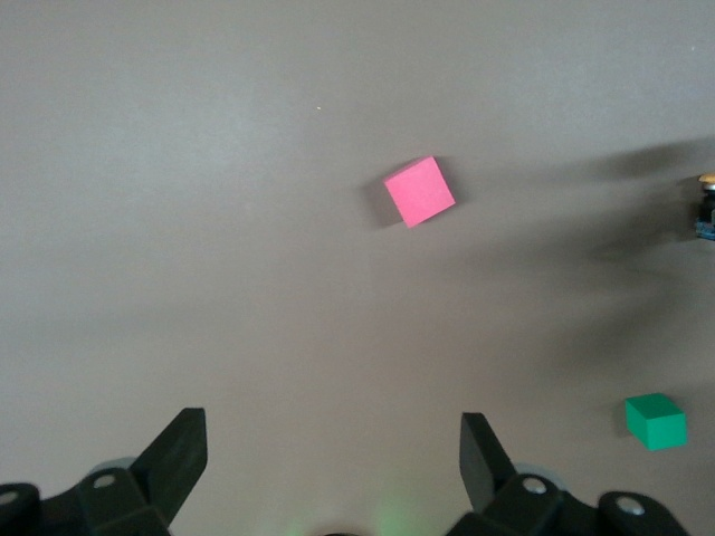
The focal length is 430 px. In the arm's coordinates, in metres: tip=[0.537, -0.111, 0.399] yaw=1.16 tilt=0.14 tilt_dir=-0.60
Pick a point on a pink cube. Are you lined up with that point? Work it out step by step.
Pink cube: pixel (418, 189)
Spot straight below the gripper: (361, 250)
Gap right in the image ≈ 0.067 m
Gap up in the image ≈ 0.079 m
Image right, in the arm's axes = (cos(yaw), sin(yaw)) = (cos(1.16), sin(1.16)) = (0.399, 0.917)
Image up, in the arm's axes = (-sin(yaw), cos(yaw)) = (-0.917, 0.399)
Move = gap right × image right + gap up × image up = 0.067 × (0.399, 0.917) + 0.079 × (-0.917, 0.399) = (-0.046, 0.093) m
Goal = tip + move = (0.537, -0.111) + (-0.046, 0.093) = (0.491, -0.018) m
Distance to move = √((-0.046)² + 0.093²) = 0.104 m
Lined up (within 0.02 m)? 0.104 ≥ 0.02, so no
